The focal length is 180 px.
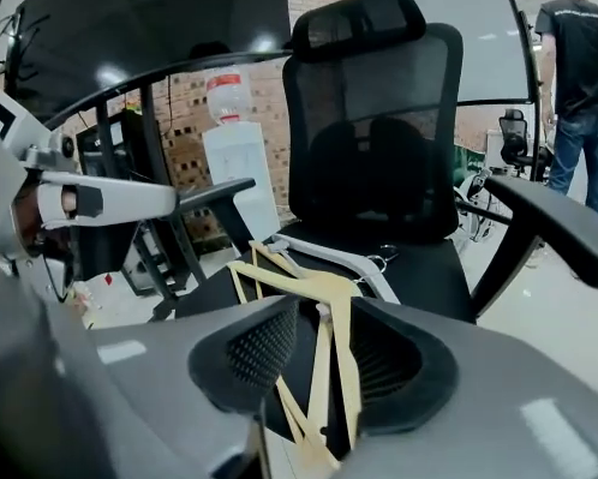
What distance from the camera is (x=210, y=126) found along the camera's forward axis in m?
1.002

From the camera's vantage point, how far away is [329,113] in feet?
1.287

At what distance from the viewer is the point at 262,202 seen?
93.5 centimetres

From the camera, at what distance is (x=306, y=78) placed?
38.5 centimetres

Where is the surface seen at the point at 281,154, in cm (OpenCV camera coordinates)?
(-13.6, -60.0, 120.3)

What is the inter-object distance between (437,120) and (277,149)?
1.093 metres

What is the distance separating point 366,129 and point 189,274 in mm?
1249

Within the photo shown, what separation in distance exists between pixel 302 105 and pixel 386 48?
267mm

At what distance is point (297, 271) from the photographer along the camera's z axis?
335 millimetres

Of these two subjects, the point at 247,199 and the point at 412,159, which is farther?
the point at 247,199

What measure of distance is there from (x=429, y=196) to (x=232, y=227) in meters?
0.471

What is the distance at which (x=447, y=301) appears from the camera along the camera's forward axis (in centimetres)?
21.8

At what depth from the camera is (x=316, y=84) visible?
1.244 feet

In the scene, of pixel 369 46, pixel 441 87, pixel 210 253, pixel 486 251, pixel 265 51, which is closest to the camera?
pixel 441 87

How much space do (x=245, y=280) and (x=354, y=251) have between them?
0.238m

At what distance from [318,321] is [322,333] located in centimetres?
2.6

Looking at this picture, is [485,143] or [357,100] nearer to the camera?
[357,100]

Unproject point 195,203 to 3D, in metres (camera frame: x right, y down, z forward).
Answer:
(-0.200, -0.063, 0.327)

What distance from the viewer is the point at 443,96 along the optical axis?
0.233m

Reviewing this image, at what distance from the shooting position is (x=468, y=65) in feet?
0.906

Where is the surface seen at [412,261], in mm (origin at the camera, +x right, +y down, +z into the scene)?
(224, 50, 322)

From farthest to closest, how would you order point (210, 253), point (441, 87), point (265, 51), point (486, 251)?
point (210, 253) > point (486, 251) > point (265, 51) > point (441, 87)

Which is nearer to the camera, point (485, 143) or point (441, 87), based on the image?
point (441, 87)
